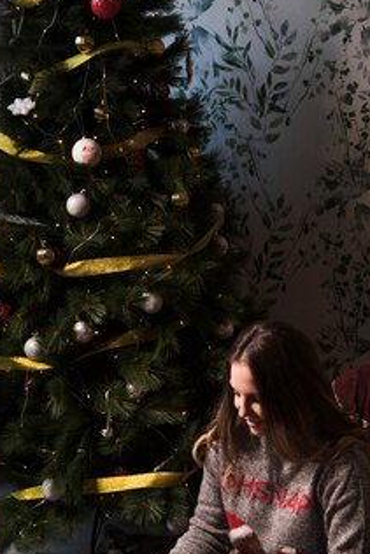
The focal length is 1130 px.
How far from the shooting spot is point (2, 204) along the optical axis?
8.78 feet

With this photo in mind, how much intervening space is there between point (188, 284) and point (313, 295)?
0.87 m

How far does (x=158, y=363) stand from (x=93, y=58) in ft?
2.32

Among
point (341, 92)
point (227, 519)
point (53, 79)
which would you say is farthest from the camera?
point (341, 92)

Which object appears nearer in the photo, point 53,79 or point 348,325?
point 53,79

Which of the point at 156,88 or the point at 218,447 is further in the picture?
the point at 156,88

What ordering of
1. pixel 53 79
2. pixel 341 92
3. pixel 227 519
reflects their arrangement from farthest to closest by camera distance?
pixel 341 92
pixel 53 79
pixel 227 519

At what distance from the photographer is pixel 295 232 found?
3.37 metres

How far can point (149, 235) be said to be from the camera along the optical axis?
8.44ft

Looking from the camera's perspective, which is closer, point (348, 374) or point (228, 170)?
point (348, 374)

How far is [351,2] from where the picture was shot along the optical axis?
3.18 m

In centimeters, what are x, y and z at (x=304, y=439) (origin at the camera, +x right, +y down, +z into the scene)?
(22, 30, 206)

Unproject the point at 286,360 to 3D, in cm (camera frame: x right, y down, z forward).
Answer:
(18, 15, 204)

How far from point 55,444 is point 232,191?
1.13 meters

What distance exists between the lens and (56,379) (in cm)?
261

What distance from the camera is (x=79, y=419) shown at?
2.63 meters

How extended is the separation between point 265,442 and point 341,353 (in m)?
1.28

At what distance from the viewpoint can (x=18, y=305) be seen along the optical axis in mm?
2685

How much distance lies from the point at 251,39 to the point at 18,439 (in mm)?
1395

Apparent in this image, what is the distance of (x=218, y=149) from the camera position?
11.4 ft

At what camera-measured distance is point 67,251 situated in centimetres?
261

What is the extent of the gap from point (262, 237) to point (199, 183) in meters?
0.80

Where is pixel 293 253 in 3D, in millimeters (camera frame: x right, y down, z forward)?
(326, -71, 3386)
